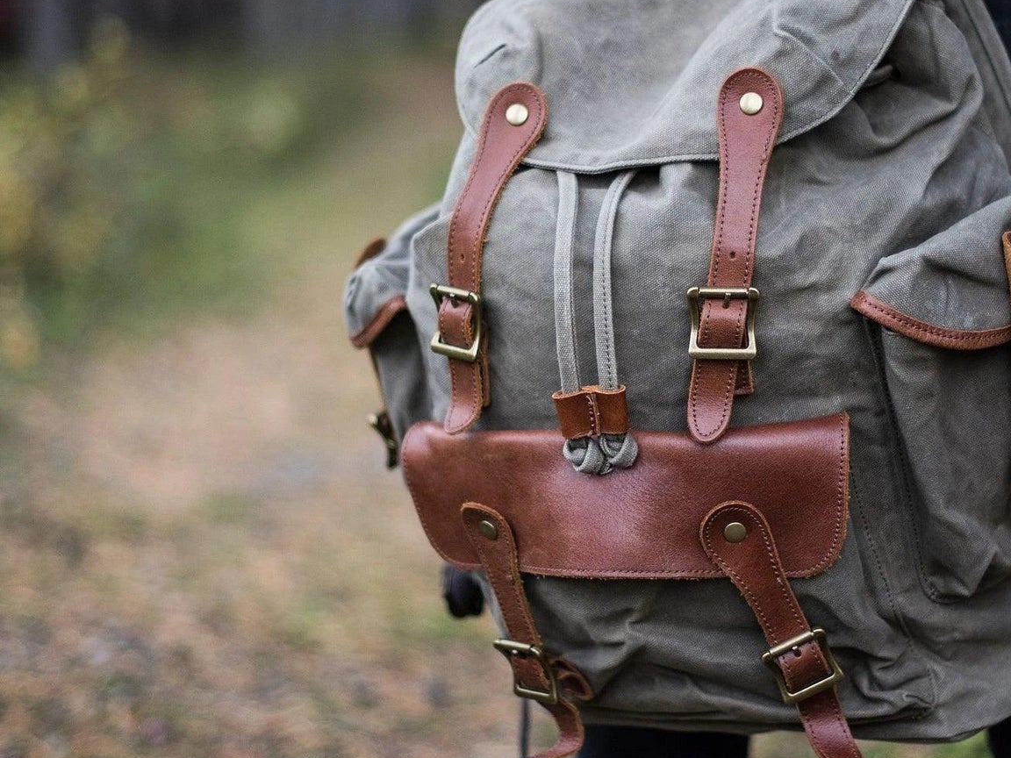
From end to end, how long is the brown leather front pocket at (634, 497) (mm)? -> 226
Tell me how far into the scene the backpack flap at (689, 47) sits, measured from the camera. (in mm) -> 1210
